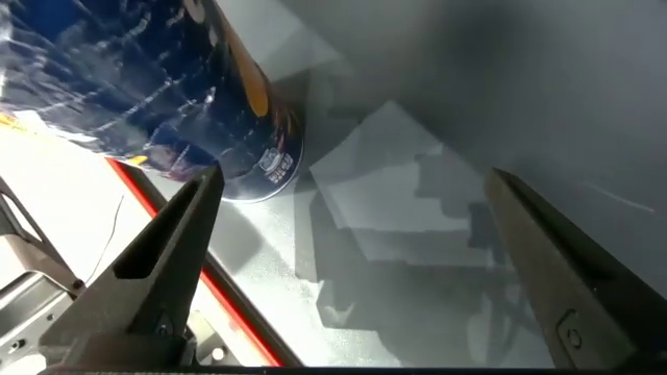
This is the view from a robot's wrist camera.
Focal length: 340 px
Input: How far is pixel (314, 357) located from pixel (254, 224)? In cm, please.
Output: 8.1 centimeters
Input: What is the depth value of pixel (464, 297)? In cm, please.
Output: 18.5 centimeters
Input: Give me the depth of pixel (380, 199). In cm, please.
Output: 20.2 centimeters
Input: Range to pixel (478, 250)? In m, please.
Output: 0.190 meters
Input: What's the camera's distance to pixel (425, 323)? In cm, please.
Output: 18.3 centimeters
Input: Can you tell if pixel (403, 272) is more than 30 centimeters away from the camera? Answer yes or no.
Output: No
